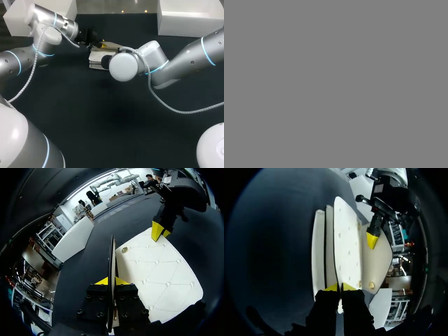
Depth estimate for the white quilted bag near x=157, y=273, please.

4.2in.

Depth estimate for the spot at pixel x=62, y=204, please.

153.2in.

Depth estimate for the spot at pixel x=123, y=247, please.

7.9in.

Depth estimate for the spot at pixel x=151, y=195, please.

24.5in.

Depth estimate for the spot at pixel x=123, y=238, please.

12.6in.

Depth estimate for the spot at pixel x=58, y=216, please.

135.2in.

